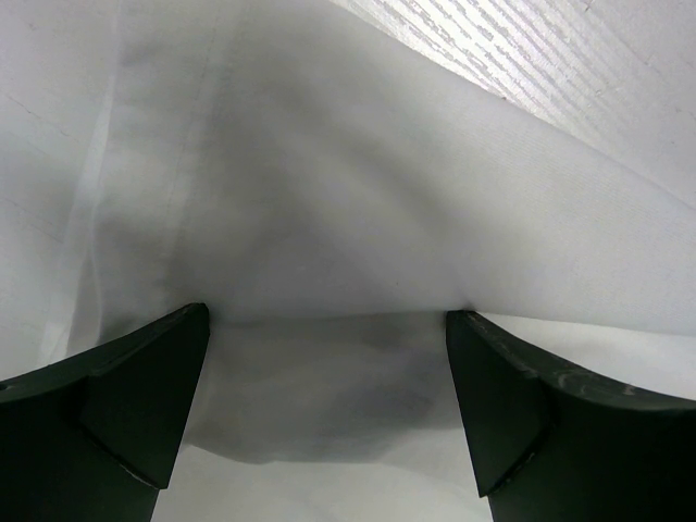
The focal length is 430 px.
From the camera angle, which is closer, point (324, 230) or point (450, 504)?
point (324, 230)

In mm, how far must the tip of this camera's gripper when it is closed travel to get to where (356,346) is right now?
17

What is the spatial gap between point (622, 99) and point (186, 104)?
4.81 inches

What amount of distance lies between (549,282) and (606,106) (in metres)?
0.05

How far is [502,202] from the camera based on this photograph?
128 mm

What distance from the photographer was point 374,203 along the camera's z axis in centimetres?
12.9

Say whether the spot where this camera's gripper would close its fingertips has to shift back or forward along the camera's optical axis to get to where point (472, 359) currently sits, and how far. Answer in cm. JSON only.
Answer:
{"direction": "back", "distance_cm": 3.2}

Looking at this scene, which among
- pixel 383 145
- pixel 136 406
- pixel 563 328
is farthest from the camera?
pixel 563 328

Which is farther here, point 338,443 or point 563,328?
point 338,443

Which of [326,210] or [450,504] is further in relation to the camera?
[450,504]

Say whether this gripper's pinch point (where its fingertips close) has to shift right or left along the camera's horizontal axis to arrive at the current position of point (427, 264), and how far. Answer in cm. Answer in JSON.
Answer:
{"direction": "right", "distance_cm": 3.3}

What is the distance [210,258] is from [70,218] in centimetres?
4.7

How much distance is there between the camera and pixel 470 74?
0.12 m

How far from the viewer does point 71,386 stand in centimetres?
7.7

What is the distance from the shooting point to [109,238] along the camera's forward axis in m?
0.14

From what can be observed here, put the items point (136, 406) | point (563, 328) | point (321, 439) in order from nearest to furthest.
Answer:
1. point (136, 406)
2. point (563, 328)
3. point (321, 439)

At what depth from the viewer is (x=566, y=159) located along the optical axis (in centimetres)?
12.5

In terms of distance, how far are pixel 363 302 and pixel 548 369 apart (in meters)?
0.07

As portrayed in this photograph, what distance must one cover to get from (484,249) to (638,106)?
5.7 cm

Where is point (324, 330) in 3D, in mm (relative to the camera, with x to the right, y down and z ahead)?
(-5, 23, 150)

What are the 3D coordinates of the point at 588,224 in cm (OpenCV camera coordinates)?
(7.8, -1.3, 13.3)

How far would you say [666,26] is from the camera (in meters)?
0.11

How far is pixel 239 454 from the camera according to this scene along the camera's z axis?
17.6 centimetres

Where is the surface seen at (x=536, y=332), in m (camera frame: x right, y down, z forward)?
(0.068, 0.023, 0.146)

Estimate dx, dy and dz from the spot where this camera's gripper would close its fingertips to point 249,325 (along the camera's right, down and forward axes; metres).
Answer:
(-0.026, 0.004, 0.000)

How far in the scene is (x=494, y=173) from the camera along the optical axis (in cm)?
12.5

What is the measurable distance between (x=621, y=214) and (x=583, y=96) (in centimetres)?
4.0
